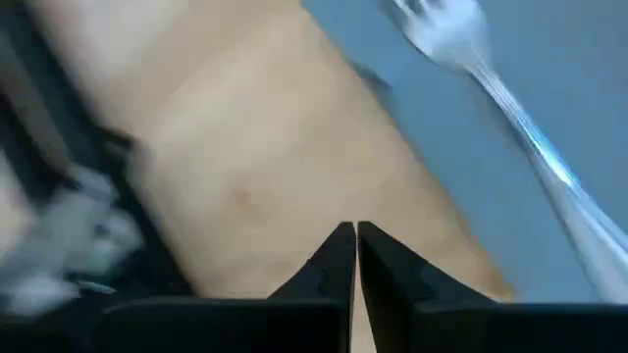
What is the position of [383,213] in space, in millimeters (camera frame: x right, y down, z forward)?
(36, 18, 170)

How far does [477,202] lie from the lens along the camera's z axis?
0.15m

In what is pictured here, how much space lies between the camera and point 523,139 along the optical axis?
138mm

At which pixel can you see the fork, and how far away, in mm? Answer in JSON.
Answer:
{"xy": [534, 139], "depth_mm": 137}

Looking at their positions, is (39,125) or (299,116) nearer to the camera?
(299,116)

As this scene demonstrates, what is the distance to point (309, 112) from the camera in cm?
17.3

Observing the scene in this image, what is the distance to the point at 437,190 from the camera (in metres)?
0.16

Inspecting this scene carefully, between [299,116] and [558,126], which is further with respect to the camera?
[299,116]

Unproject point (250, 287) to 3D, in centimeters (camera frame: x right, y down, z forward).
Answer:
(-4.1, 6.7, 19.6)

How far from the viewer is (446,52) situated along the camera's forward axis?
14.1 cm

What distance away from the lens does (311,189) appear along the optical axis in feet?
0.58

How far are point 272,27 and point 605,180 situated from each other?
0.17m

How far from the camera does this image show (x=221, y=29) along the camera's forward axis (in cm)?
18.1

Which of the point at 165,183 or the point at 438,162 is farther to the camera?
the point at 165,183

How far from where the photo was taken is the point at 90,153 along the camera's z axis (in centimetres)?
20.4

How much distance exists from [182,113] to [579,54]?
198mm

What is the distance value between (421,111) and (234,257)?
0.14 metres

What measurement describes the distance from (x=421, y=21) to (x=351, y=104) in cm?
5.0
